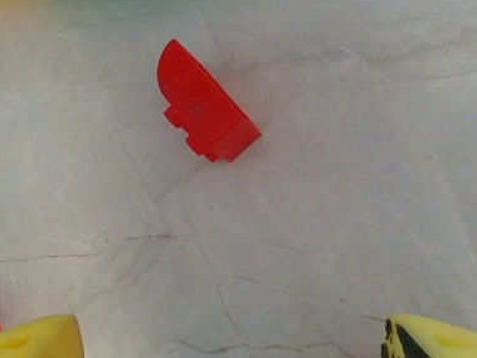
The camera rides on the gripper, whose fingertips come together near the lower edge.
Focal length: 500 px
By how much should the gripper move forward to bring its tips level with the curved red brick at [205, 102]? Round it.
The curved red brick at [205, 102] is 12 centimeters ahead.
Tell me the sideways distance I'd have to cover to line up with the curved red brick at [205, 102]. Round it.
It's 1 centimeter left.
